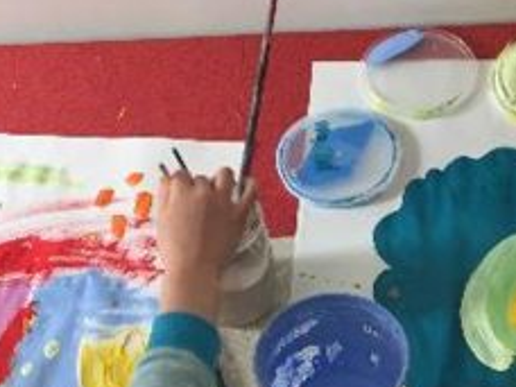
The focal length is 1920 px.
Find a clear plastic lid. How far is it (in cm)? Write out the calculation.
Position in the image: (419, 73)
Edges: (365, 75), (478, 71)
Size in pixels = √((478 - 365)² + (75 - 71)²) = 113 px
Physical size ≈ 9.9 cm
Depth = focal length × physical size / size in pixels = 1920 × 9.9 / 113 = 168.2 cm
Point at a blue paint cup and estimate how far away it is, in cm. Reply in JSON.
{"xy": [336, 385], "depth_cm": 146.6}
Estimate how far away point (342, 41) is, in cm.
171.9
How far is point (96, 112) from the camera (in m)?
1.72
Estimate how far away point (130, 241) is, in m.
1.63
